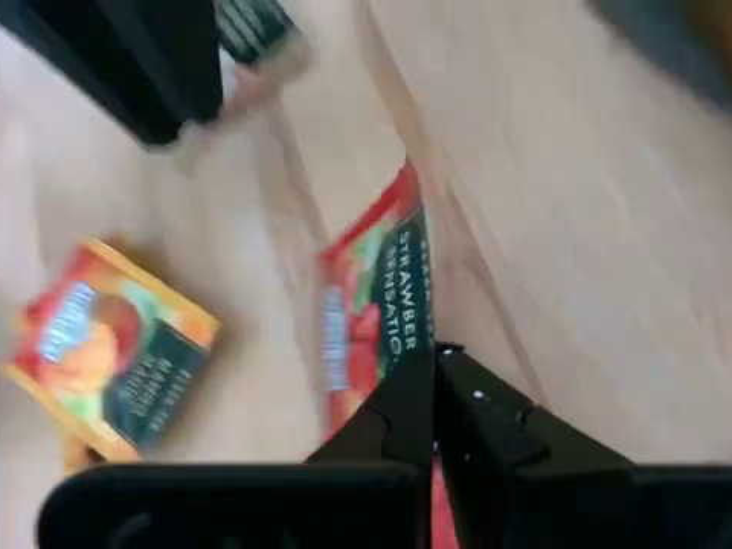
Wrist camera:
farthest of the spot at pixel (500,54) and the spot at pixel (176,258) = The spot at pixel (176,258).
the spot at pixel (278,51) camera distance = 20.8 centimeters.
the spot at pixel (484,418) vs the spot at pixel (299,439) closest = The spot at pixel (484,418).
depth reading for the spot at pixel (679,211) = 13.8 centimeters.
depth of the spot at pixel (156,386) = 17.8 centimeters.
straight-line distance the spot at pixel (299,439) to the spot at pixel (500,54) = 14.8 centimeters.
